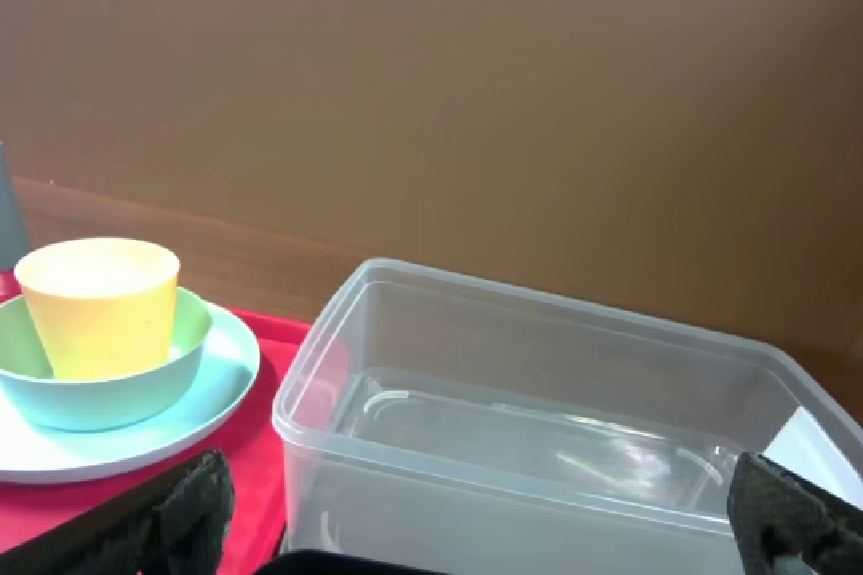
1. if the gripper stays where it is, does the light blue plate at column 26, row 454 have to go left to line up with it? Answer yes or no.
no
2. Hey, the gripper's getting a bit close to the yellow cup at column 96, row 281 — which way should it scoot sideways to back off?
right
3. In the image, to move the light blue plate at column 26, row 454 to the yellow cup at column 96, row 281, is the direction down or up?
up
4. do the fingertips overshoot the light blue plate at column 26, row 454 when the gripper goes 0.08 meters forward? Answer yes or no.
no
